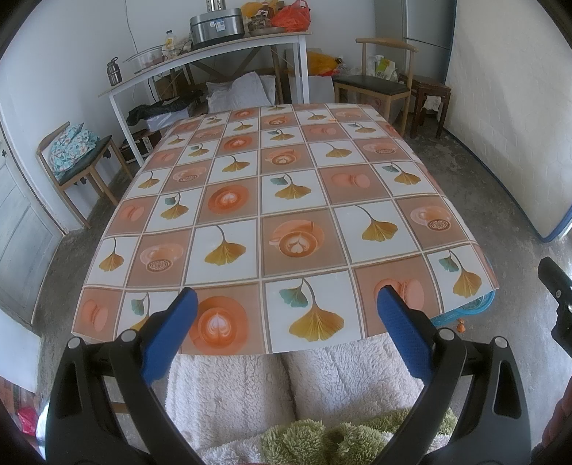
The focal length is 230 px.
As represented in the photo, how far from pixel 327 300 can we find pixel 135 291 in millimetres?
241

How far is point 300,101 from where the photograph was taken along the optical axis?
157.8 centimetres

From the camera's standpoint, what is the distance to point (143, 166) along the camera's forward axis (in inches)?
18.22

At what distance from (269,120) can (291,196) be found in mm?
327

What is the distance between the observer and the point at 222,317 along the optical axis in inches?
8.47

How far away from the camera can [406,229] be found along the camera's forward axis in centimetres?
26.2

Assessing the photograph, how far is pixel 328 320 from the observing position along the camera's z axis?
20.7 cm

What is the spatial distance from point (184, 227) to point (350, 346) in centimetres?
27.1

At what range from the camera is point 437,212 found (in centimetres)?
27.5

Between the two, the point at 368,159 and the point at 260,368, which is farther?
the point at 368,159

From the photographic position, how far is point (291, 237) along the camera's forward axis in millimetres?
275

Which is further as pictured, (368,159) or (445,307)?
(368,159)

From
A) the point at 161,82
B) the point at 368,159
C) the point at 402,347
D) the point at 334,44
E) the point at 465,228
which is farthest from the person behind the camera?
the point at 334,44

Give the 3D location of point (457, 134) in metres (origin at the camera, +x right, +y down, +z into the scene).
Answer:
(1.396, -0.786, 1.295)

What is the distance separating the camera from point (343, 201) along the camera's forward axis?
1.009 ft

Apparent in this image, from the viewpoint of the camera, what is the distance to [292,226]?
0.942ft

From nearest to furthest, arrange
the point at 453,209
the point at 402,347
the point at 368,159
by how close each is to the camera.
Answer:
1. the point at 402,347
2. the point at 453,209
3. the point at 368,159

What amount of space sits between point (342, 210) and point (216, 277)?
0.184m

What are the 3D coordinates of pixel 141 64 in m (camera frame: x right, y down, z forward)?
(-0.882, -1.005, 0.848)

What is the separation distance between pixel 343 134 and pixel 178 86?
1.764m

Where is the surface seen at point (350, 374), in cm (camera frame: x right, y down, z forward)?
(6.5, 14.4, 18.8)

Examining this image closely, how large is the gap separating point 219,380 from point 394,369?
0.180 metres

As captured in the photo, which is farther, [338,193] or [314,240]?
[338,193]
